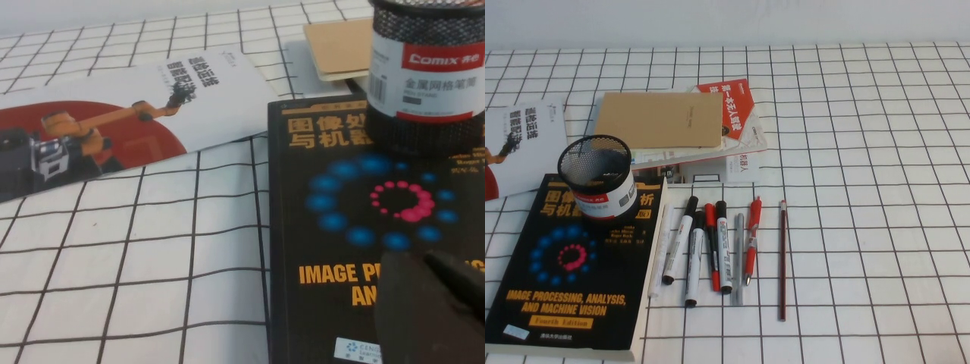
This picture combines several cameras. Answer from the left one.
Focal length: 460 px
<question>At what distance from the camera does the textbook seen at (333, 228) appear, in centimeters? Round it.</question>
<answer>27 centimeters</answer>
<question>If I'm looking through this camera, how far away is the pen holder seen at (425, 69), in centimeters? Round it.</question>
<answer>28 centimeters</answer>
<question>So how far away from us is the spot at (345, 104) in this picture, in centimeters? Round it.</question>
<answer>38 centimeters</answer>
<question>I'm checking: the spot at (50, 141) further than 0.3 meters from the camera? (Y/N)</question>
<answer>Y</answer>
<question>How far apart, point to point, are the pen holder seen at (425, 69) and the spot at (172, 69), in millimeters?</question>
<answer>339 millimeters</answer>
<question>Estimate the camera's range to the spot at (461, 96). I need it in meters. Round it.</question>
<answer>0.29 meters</answer>
